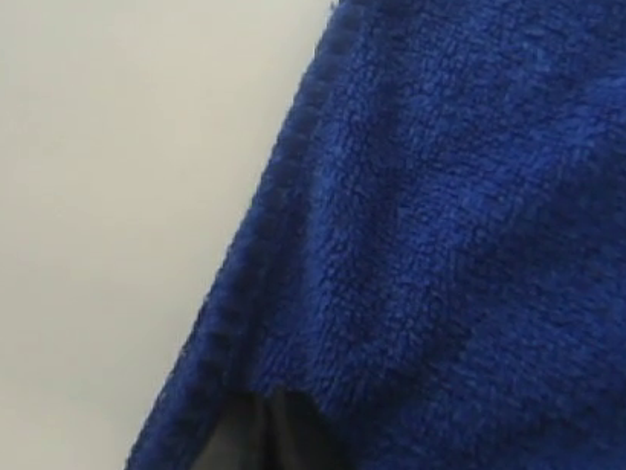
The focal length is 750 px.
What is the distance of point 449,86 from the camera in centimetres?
14.7

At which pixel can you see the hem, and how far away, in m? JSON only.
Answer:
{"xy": [284, 206], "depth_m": 0.144}

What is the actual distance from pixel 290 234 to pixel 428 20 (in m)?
0.050

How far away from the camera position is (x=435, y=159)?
0.145m

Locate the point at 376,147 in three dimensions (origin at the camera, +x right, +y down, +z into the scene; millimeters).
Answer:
(12, -17, 145)

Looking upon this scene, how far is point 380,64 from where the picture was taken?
0.148 meters

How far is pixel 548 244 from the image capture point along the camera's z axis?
0.139m

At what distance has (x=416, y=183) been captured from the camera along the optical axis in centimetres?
14.4

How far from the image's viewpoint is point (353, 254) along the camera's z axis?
140mm

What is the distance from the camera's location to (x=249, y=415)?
0.104m

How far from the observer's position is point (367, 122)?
145 millimetres

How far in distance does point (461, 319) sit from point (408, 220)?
21 millimetres

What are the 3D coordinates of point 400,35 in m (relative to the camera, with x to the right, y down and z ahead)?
(0.017, -0.039, 0.150)
